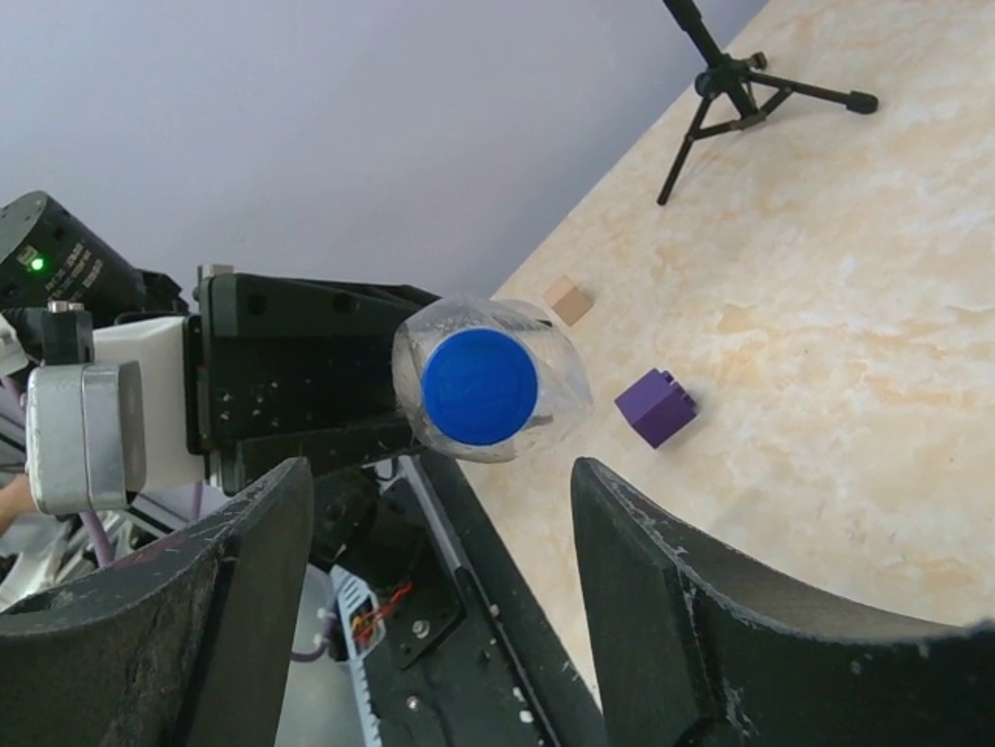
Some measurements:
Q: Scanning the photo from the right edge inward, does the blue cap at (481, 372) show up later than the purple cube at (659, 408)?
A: yes
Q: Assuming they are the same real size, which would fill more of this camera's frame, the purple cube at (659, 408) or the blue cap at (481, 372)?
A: the blue cap
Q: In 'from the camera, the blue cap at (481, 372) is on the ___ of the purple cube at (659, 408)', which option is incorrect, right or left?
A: right
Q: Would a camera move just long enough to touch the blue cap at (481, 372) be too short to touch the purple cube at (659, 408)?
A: yes
